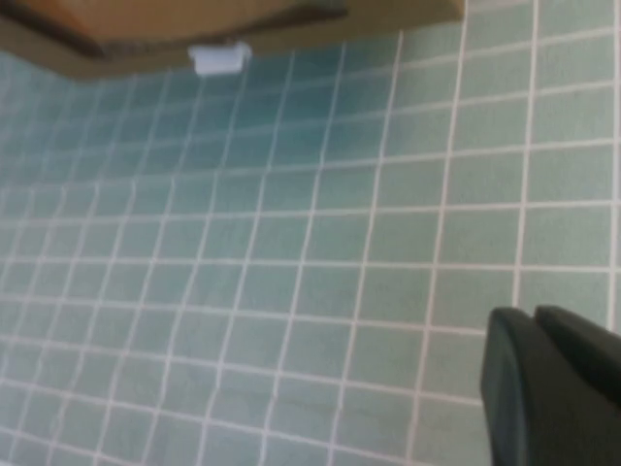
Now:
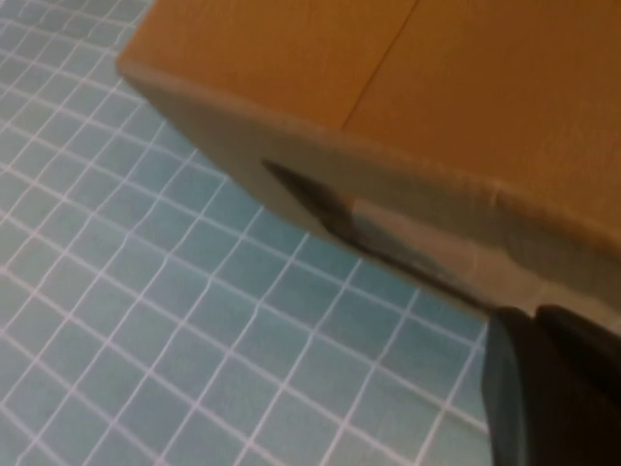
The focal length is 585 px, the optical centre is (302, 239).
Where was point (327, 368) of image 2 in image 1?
[187, 190]
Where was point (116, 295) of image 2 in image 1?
[34, 228]
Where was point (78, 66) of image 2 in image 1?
out of view
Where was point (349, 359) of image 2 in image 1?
[200, 176]
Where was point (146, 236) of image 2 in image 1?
[39, 178]
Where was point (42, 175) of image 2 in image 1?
out of view
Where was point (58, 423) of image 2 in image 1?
[24, 329]
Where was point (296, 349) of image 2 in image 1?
[164, 190]
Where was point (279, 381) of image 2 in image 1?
[160, 216]
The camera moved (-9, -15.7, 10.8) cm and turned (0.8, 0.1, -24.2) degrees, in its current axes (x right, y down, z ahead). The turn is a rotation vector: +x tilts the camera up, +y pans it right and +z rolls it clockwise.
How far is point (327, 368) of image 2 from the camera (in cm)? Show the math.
In image 1: (187, 190)
Lens distortion: small
With the camera's turn undone = (187, 190) rotated by (-0.8, -0.1, 24.2) degrees = (215, 155)
Disparity in y = 155 - 368 = -213 px
Pixels from centre = 155 - 239 = -84 px
Depth = (focal length * move down - pixels from centre * move ahead) / disparity = (585 * (-15.7) - (-84) * 10.8) / (-213) = (-9184.5 - (-907.2)) / (-213) = -8277.3 / (-213) = 38.9 cm
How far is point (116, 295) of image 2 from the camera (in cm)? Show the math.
In image 1: (34, 228)
Lens distortion: small
With the camera's turn undone = (34, 228) rotated by (-0.8, -0.1, 24.2) degrees = (60, 127)
Disparity in y = 127 - 295 = -168 px
Pixels from centre = 127 - 239 = -112 px
Depth = (focal length * move down - pixels from centre * move ahead) / disparity = (585 * (-15.7) - (-112) * 10.8) / (-168) = (-9184.5 - (-1209.6)) / (-168) = -7974.9 / (-168) = 47.5 cm
